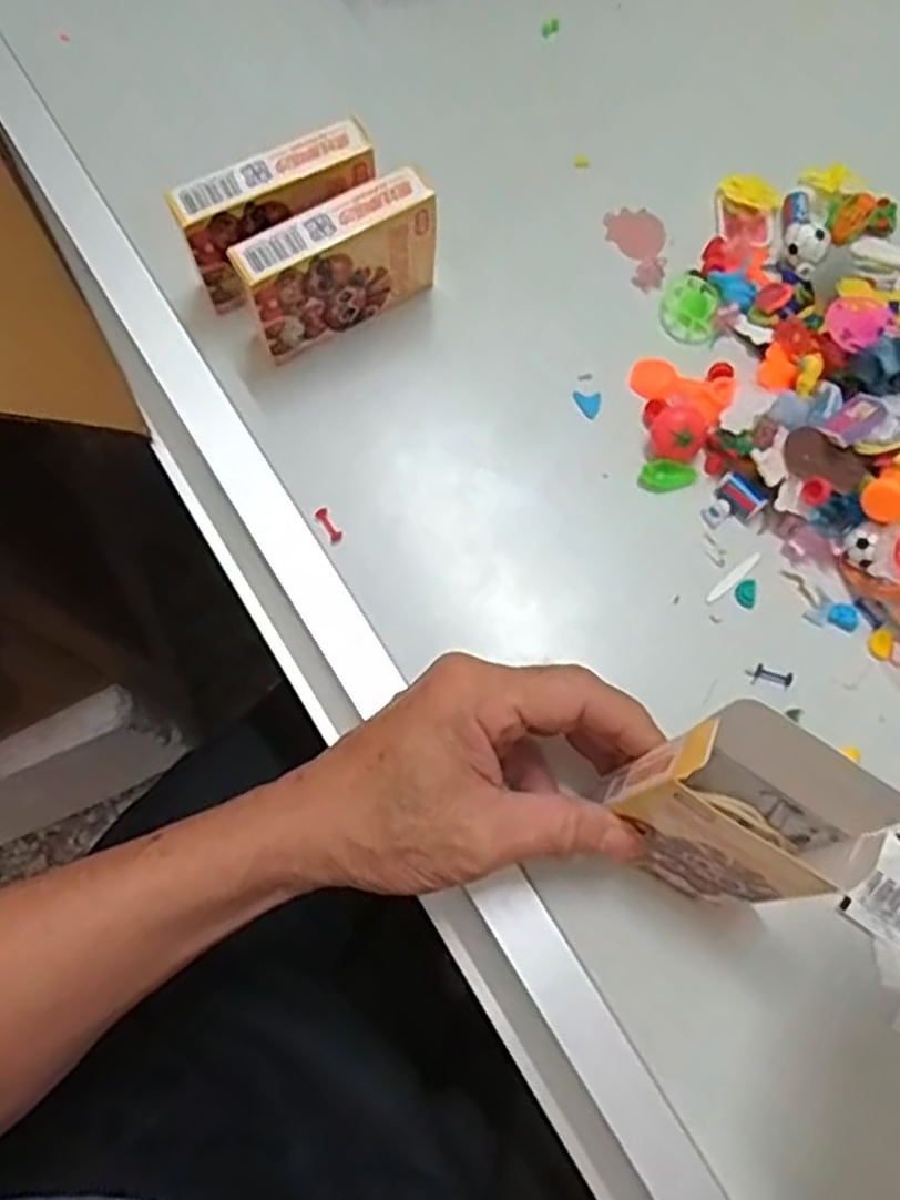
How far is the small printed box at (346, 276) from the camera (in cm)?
40.5
